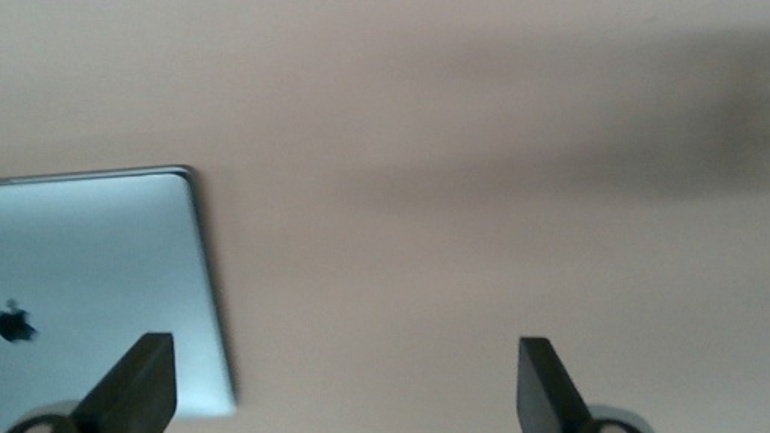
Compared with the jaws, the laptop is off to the left.
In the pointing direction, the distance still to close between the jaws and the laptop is twenty-six centimetres.
